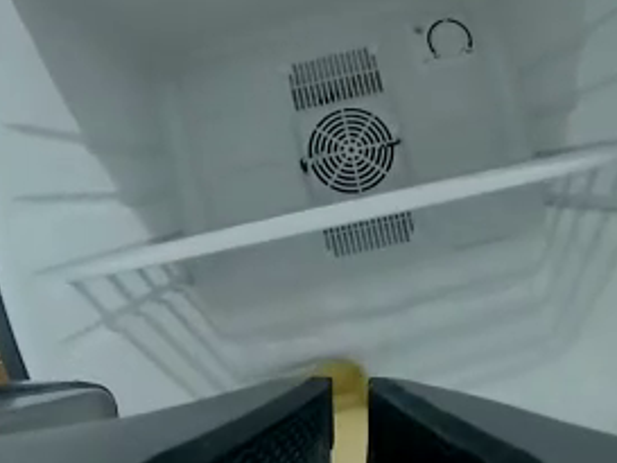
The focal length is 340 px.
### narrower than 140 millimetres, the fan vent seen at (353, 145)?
yes

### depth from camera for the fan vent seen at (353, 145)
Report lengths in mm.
322 millimetres

